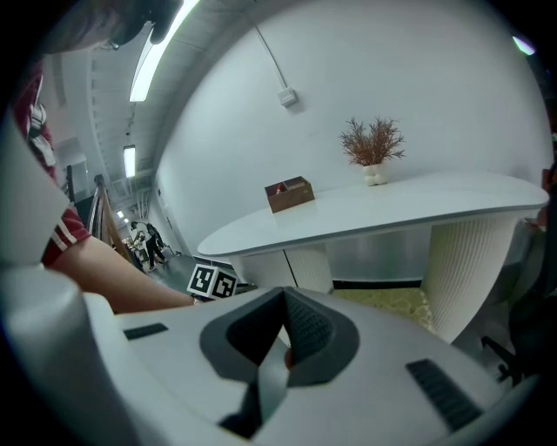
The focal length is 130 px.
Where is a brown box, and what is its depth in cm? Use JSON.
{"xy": [288, 192], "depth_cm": 53.9}
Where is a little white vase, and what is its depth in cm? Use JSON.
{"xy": [376, 178], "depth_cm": 44.1}
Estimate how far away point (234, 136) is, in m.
0.887
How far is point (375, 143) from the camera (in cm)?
40.2
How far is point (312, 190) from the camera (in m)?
0.551
